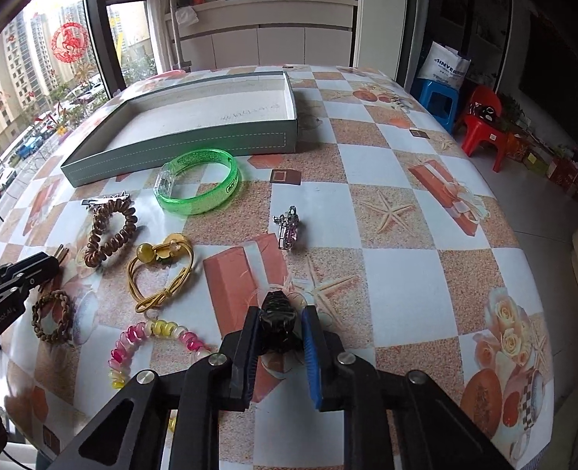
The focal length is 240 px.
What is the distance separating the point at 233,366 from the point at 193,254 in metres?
0.091

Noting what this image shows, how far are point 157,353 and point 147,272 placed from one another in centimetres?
5.8

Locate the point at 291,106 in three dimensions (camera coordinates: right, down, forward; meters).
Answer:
(0.004, -0.144, 0.239)

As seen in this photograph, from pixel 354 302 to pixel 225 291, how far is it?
0.077 meters

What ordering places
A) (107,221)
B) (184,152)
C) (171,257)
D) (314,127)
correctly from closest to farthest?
(171,257) < (107,221) < (184,152) < (314,127)

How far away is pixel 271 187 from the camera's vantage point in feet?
0.628

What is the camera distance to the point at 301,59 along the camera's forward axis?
4.027 ft

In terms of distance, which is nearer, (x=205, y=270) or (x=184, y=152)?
(x=205, y=270)

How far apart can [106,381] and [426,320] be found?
204 mm

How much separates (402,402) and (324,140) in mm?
240

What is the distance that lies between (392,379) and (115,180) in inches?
11.55

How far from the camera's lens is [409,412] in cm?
5.1

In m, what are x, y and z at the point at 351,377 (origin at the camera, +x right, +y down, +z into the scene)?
(0.021, 0.046, 0.066)

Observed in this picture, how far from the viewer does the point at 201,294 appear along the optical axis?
134 millimetres

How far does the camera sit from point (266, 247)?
0.511 feet

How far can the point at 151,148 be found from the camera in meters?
0.195

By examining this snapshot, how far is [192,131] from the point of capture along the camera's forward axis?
0.189 meters

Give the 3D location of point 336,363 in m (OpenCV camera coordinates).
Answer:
(0.017, 0.045, 0.074)

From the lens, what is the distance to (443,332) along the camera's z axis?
117mm

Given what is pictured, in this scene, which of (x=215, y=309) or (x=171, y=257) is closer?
(x=215, y=309)

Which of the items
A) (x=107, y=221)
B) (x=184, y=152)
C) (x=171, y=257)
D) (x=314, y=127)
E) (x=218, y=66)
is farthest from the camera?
(x=218, y=66)

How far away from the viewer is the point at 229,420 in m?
0.091
